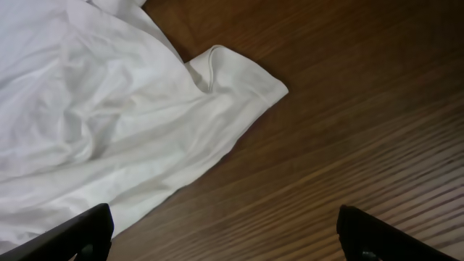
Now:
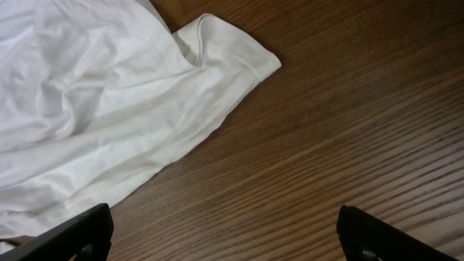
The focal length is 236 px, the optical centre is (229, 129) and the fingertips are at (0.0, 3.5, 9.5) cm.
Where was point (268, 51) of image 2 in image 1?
[276, 78]
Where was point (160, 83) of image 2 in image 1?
[174, 109]
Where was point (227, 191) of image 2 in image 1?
[238, 213]
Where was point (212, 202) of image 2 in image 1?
[224, 224]
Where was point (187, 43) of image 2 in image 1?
[199, 72]
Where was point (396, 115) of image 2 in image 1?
[403, 137]
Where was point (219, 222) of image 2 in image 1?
[230, 245]
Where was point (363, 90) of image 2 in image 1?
[369, 113]
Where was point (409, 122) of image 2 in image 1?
[417, 144]
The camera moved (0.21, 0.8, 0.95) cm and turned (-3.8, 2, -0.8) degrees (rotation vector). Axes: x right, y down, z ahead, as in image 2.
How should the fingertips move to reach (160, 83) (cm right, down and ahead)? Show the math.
Match in image 1: (174, 109)
Lens distortion: small
Corrected for the turn = (174, 109) rotated by (3.8, -2, 0.8) degrees = (165, 92)
Parallax in y = 92 - 83 = 9 px, too small to triangulate
Depth ~ 23.2 cm
Right of the camera = (x - centre x) * depth / focal length = (160 - 229) * 23.2 / 236 = -6.8 cm
Down from the camera = (y - centre y) * depth / focal length = (83 - 129) * 23.2 / 236 = -4.5 cm
From the fingertips = (right, down, depth) - fingertips = (-6.8, -4.5, 23.2) - (0.0, 3.5, 9.5) = (-6.8, -8.0, 13.7) cm
Between the fingers? no
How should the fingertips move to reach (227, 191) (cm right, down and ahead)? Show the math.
Match in image 1: (238, 213)
Lens distortion: small
Corrected for the turn = (238, 213) rotated by (3.8, -2, 0.8) degrees = (229, 196)
Parallax in y = 196 - 191 = 5 px, too small to triangulate
Depth ~ 22.9 cm
Right of the camera = (x - centre x) * depth / focal length = (227 - 229) * 22.9 / 236 = -0.2 cm
Down from the camera = (y - centre y) * depth / focal length = (191 - 129) * 22.9 / 236 = 6.0 cm
From the fingertips = (right, down, depth) - fingertips = (-0.2, 6.0, 22.9) - (0.0, 3.5, 9.5) = (-0.2, 2.5, 13.4) cm
Between the fingers? no
